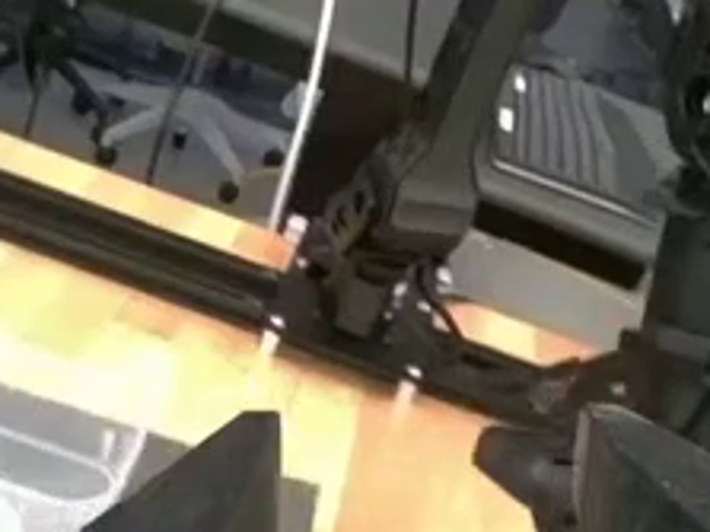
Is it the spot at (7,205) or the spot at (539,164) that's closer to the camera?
the spot at (7,205)
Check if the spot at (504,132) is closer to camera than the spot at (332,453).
no
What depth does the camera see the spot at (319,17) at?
1.088 metres
